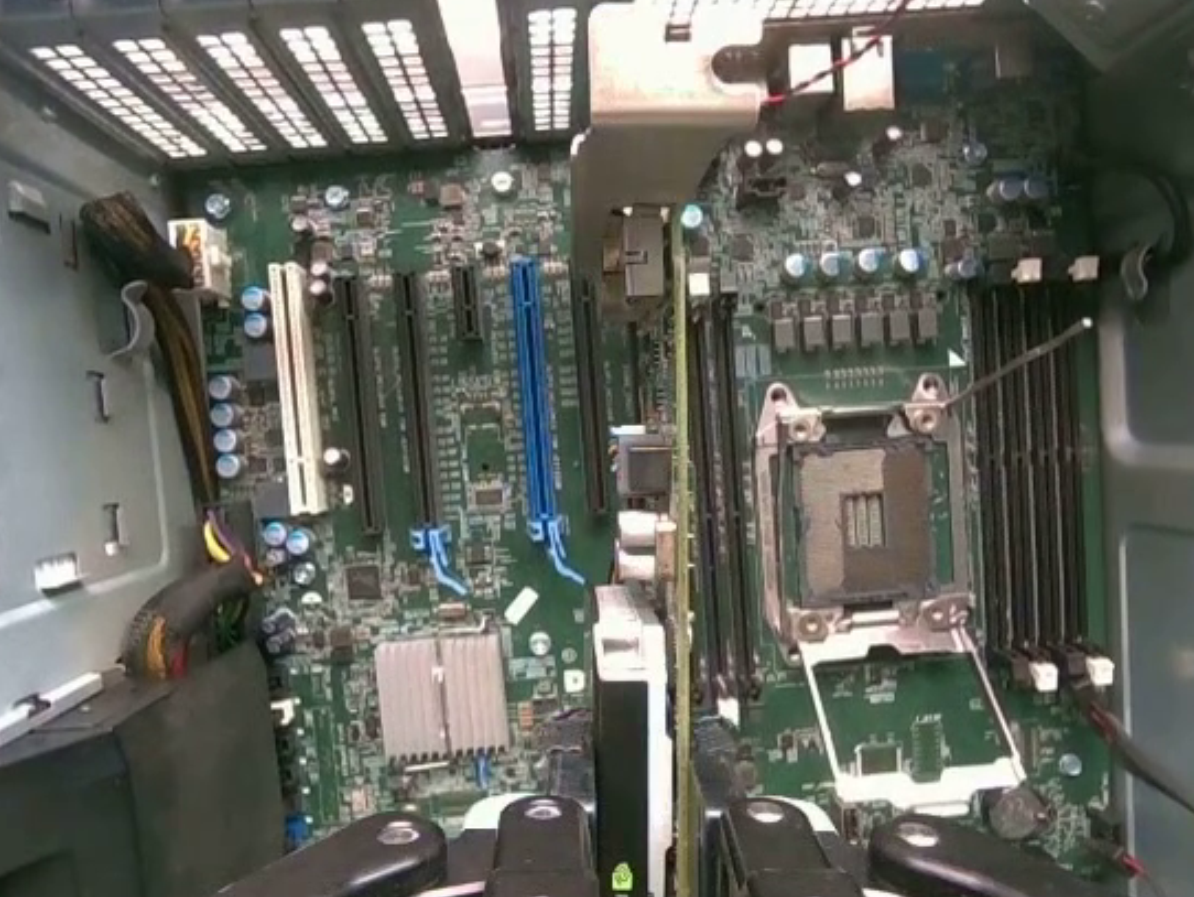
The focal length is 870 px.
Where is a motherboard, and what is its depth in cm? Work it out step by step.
Pixel: (439, 433)
Endpoints: (252, 509), (1096, 454)
Size in pixels = √((1096 − 252)² + (509 − 454)²) = 846 px
Actual size ≈ 30.9 cm
Distance = focal length × actual size ÷ size in pixels = 870 × 30.9 ÷ 846 = 31.8 cm
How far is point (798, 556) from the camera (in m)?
0.316
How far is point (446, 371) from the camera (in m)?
0.311
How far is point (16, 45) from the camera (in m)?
0.205
